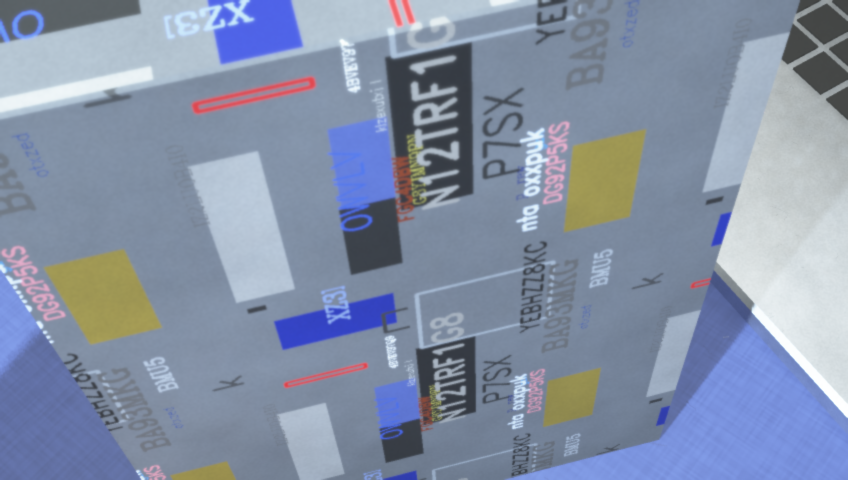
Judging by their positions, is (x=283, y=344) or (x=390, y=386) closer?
(x=283, y=344)

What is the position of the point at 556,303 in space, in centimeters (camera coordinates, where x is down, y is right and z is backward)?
(1.6, 3.3, -28.6)

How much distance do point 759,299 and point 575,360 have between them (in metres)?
0.112

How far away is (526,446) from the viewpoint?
1.177ft

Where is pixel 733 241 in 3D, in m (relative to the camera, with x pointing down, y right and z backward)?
(0.001, 0.111, -0.412)

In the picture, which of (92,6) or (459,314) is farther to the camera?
(459,314)

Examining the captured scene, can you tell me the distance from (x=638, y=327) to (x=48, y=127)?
0.174 m

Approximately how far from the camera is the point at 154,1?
0.653 ft

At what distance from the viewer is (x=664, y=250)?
27.8cm

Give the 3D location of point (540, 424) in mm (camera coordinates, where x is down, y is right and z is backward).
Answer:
(56, 35, -347)

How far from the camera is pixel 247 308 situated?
253 millimetres

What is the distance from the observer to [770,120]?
44.1cm

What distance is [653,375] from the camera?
1.109 ft

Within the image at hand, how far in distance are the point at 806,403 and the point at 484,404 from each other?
0.426 ft

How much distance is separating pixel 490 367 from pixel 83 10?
5.98 inches

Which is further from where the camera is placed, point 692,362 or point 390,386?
point 692,362

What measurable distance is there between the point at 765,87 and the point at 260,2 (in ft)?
0.343

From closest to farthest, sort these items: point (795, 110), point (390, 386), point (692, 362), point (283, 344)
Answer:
point (283, 344)
point (390, 386)
point (692, 362)
point (795, 110)

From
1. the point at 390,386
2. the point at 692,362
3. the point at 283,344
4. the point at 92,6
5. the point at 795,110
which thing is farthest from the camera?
the point at 795,110

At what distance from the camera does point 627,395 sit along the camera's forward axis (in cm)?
34.6

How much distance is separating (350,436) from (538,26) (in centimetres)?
15.7

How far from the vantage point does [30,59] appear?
0.193 metres

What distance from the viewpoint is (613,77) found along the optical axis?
8.58 inches
